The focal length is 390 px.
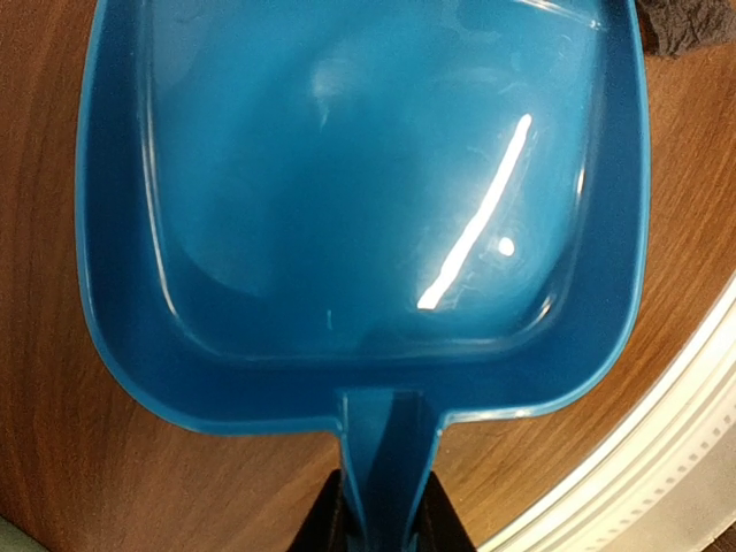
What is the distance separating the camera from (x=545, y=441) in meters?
0.14

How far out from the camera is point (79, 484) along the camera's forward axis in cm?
12.8

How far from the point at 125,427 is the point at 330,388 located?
0.10 metres

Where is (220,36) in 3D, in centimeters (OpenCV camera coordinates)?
(-3.5, -5.5, 6.8)

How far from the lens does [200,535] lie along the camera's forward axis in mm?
148

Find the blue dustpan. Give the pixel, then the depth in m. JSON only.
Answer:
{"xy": [357, 194], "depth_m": 0.083}

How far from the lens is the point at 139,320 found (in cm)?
7.1

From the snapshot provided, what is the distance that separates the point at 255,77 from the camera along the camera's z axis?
7.3 cm

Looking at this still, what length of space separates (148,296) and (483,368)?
78 mm

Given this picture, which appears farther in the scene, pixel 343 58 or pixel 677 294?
pixel 677 294

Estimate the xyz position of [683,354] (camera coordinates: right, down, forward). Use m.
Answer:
(0.140, 0.031, 0.138)

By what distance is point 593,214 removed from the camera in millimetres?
87

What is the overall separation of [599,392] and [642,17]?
0.14 meters

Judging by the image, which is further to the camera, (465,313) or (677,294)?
(677,294)

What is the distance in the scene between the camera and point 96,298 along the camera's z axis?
0.06m

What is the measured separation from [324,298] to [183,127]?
50mm

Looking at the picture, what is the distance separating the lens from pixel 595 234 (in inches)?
3.41
